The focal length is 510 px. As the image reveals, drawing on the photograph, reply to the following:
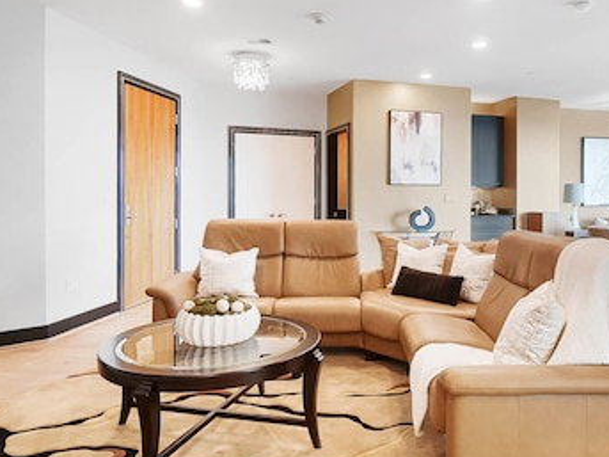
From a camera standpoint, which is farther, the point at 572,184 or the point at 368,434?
the point at 572,184

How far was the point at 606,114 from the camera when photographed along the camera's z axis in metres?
8.35

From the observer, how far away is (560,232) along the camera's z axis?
294 inches

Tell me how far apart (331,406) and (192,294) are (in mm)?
1399

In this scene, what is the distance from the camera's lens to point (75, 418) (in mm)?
2983

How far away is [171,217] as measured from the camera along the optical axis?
642 centimetres

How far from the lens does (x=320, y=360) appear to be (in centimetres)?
250

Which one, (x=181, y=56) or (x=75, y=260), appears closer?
(x=75, y=260)

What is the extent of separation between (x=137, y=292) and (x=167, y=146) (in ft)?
5.67

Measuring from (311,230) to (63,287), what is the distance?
2.17 meters

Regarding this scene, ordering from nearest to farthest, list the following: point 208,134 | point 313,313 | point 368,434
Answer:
point 368,434, point 313,313, point 208,134

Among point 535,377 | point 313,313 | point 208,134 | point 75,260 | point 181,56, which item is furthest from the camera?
point 208,134

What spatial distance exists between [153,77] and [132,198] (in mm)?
1409

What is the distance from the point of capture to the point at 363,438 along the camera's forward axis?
2554mm

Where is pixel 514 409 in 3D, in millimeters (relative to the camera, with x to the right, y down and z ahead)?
(773, 665, 1798)

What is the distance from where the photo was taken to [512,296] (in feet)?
9.20

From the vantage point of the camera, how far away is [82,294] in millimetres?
4891

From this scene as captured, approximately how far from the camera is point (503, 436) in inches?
71.3

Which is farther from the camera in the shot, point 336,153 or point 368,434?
point 336,153

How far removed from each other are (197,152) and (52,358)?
348 centimetres

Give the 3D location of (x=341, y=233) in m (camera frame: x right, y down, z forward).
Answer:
(0.33, 0.04, 4.20)

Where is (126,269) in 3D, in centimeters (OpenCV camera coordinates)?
(-179, 41, 557)

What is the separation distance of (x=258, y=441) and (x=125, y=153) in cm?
365
